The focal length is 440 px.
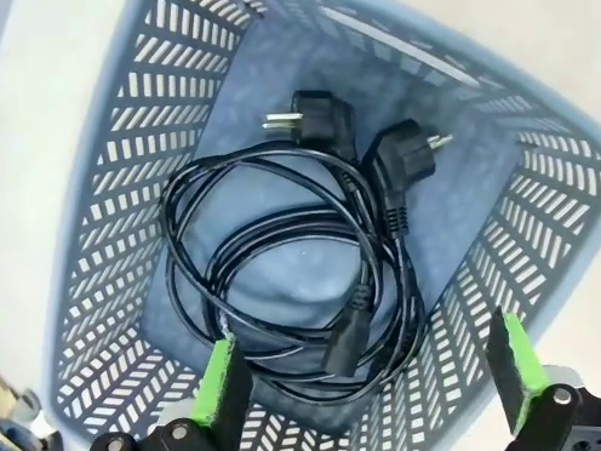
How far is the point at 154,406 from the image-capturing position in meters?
0.304

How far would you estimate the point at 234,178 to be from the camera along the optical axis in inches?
11.96

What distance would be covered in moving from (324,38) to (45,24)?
147.5cm

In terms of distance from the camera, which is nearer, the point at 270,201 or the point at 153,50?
the point at 153,50

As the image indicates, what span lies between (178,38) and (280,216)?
138 millimetres

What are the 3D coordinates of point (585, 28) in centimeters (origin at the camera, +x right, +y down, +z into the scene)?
(18.9, -13.2, 22.8)

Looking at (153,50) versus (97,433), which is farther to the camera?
(97,433)

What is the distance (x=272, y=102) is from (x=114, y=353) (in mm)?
229

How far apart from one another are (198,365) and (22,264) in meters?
1.622

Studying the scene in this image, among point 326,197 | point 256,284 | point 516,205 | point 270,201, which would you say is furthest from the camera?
point 256,284

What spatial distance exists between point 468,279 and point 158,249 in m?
0.225

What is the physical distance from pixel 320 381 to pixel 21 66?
5.309 feet

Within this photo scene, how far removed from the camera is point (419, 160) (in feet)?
0.795

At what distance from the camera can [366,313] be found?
0.270 m

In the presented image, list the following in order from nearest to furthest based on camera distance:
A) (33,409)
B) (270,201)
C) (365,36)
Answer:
(365,36)
(270,201)
(33,409)

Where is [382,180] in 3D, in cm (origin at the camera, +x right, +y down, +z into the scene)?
(4.7, -2.6, 25.1)

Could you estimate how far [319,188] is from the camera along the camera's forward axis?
0.271 meters

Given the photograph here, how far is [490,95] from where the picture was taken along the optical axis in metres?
0.189

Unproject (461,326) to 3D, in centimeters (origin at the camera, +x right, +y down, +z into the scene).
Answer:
(9.4, 5.9, 24.1)

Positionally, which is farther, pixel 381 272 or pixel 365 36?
pixel 381 272

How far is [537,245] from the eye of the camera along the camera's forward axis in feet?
0.641

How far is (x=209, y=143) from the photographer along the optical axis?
302mm

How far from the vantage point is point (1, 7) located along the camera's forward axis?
1.282 metres
